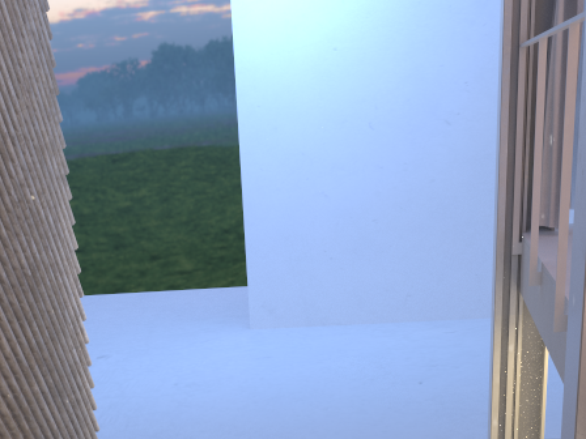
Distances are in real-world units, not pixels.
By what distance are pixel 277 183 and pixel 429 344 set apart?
6.50ft

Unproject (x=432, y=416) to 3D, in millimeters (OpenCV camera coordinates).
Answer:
(859, 1158, 6626)

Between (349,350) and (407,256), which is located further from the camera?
(407,256)

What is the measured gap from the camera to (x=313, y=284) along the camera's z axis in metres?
9.73

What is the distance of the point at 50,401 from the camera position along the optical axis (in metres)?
4.43

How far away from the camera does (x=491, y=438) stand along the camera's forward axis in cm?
339

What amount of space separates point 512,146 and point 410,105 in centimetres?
623

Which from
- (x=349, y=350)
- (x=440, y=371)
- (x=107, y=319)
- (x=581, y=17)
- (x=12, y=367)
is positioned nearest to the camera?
(x=581, y=17)

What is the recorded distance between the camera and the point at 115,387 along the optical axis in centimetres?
792

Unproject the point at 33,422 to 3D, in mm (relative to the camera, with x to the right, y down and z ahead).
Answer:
(-994, 742, 4097)

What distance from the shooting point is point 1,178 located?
4.14m

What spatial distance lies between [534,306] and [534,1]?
33.4 inches

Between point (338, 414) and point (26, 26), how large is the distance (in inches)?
122

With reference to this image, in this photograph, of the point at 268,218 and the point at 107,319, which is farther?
the point at 107,319

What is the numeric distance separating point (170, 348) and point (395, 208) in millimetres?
2185

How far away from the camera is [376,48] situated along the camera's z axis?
375 inches

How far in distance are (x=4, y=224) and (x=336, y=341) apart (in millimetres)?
5259

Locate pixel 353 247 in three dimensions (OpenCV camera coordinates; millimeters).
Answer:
(515, 258, 9671)

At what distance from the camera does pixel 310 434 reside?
6382 millimetres

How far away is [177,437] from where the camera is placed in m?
6.49

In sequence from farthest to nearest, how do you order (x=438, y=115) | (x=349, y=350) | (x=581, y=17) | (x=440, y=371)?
(x=438, y=115)
(x=349, y=350)
(x=440, y=371)
(x=581, y=17)

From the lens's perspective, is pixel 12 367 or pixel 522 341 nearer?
pixel 522 341

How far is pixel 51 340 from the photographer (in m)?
4.64
